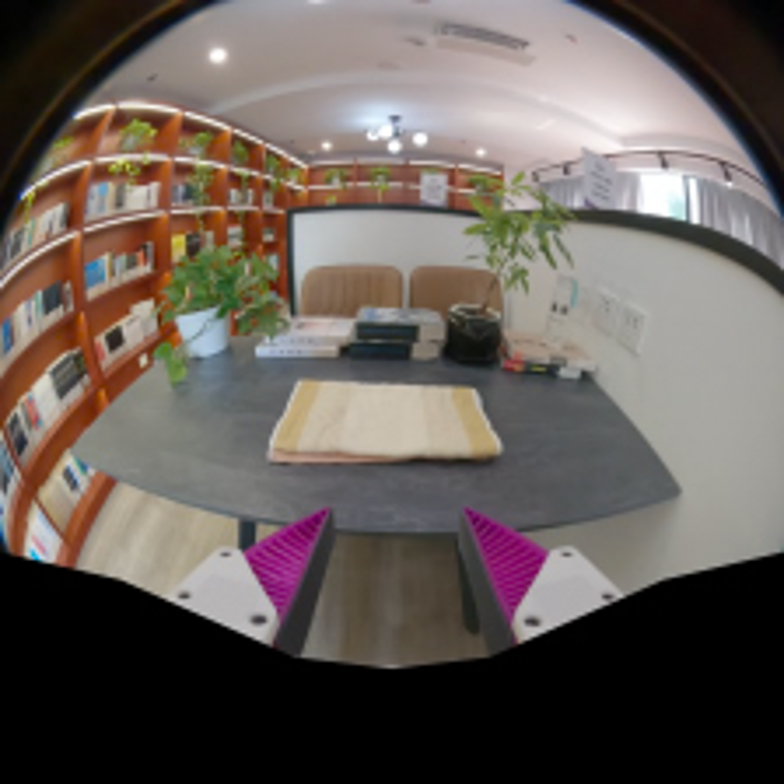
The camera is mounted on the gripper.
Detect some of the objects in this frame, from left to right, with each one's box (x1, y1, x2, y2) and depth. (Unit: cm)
- potted plant: [154, 245, 287, 385], 61.3 cm
- folded beige towel: [270, 382, 500, 462], 46.2 cm
- book: [270, 315, 354, 346], 73.1 cm
- brown chair: [298, 266, 402, 318], 115.3 cm
- book: [346, 340, 444, 360], 69.7 cm
- book: [357, 308, 444, 343], 67.6 cm
- potted plant: [371, 164, 392, 203], 392.0 cm
- brown chair: [410, 266, 504, 318], 120.9 cm
- white paper sign: [420, 172, 448, 206], 146.5 cm
- potted plant: [444, 172, 574, 364], 60.4 cm
- white paper sign: [581, 150, 616, 210], 55.3 cm
- white wall socket: [595, 287, 620, 336], 59.2 cm
- white wall socket: [616, 304, 648, 354], 50.1 cm

